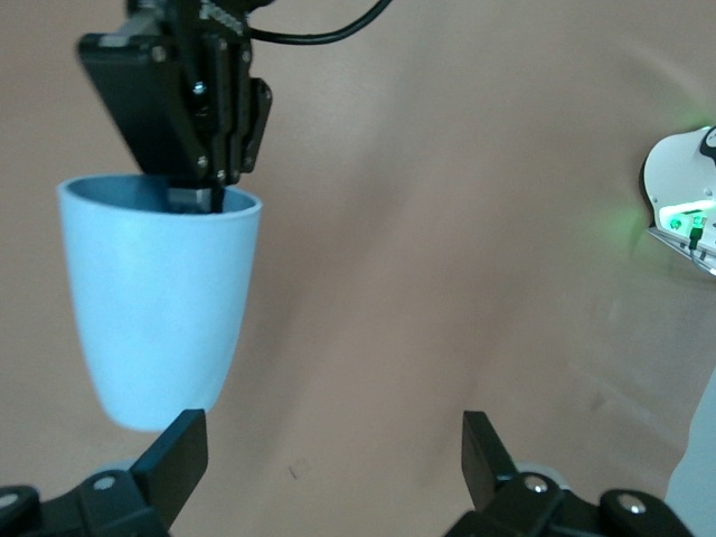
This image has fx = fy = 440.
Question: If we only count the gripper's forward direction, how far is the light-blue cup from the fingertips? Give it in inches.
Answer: 2.8 in

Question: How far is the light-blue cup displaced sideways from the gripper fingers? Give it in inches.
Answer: Left 3.8 in

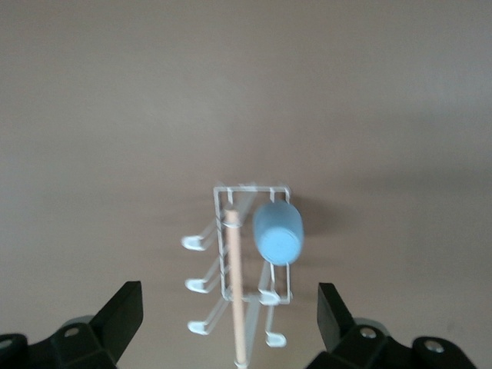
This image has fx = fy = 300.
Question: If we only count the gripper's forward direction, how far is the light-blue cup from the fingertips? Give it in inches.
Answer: 9.4 in

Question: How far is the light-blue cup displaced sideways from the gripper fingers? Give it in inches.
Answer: Right 2.0 in

